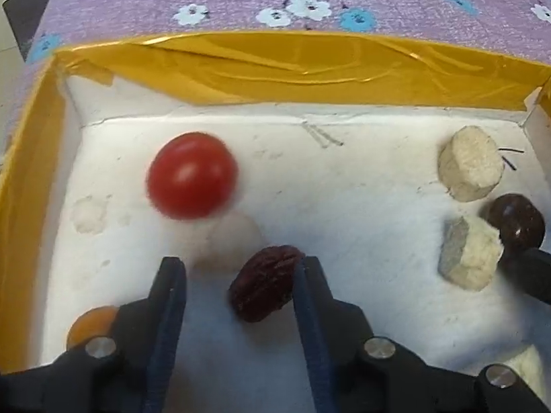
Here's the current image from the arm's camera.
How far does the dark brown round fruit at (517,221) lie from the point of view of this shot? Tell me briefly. The distance between the lens and the dark brown round fruit at (517,221) is 5.1 inches.
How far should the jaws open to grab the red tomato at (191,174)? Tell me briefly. Side to side, the width of the red tomato at (191,174) is about 1.2 inches.
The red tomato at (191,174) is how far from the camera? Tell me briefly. The camera is separated from the red tomato at (191,174) by 5.3 inches.
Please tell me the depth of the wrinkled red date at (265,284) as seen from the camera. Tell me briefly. The distance from the camera to the wrinkled red date at (265,284) is 4.9 inches.
